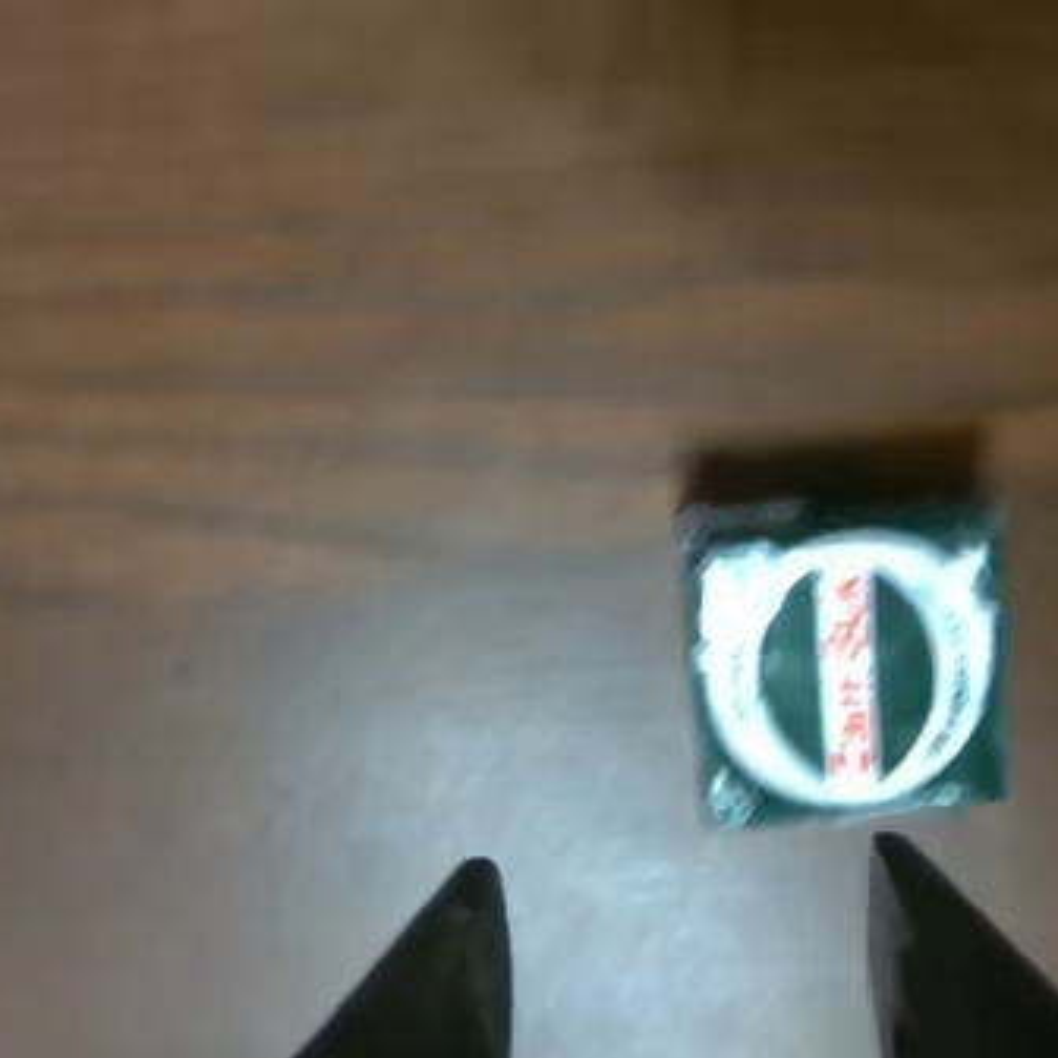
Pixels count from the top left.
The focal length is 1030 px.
Prompt: I'd like to know the width of the green box @ (845, 593). No need to be exact. Answer in a sentence.
Response: The span of the green box @ (845, 593) from edge to edge is 61 millimetres.

Prompt: Depth estimate for the green box @ (845, 593), please. No need to be exact. Answer in a sentence.
Response: The camera sees the green box @ (845, 593) at a depth of 195 millimetres.

